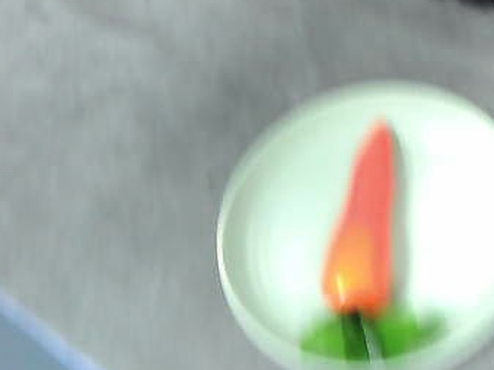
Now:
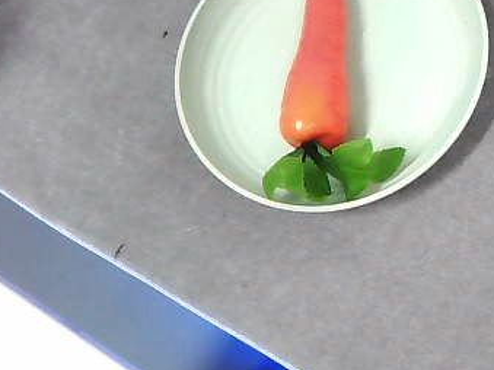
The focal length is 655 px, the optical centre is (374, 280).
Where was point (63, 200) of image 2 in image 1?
[91, 340]
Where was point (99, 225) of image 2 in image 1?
[126, 369]
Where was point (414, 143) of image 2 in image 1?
[457, 312]
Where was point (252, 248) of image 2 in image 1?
out of view
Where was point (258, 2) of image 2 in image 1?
[306, 155]
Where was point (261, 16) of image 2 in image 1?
[308, 169]
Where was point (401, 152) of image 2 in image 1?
[444, 321]
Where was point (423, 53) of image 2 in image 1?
[468, 218]
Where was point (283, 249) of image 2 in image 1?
out of view
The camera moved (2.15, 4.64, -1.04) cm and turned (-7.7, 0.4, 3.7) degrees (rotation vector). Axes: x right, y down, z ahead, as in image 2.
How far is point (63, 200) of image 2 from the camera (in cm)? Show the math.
Same point in image 1: (91, 340)
Lens distortion: small
Corrected for the turn = (91, 340) rotated by (7.7, -0.4, -3.7) degrees = (89, 270)
Disparity in y = 270 − 200 = 70 px
Pixels from centre = 270 − 280 = -10 px
Depth = (focal length × move down − pixels from centre × move ahead) / disparity = (655 × 4.64 − (-10) × (-1.04)) / 70 = (3039.2 − 10.4) / 70 = 3028.8 / 70 = 43.3 cm
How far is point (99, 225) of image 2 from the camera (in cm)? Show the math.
Same point in image 1: (126, 369)
Lens distortion: small
Corrected for the turn = (126, 369) rotated by (7.7, -0.4, -3.7) degrees = (127, 296)
Disparity in y = 296 − 225 = 71 px
Pixels from centre = 296 − 280 = 16 px
Depth = (focal length × move down − pixels from centre × move ahead) / disparity = (655 × 4.64 − 16 × (-1.04)) / 71 = (3039.2 − (-16.64)) / 71 = 3055.84 / 71 = 43.0 cm
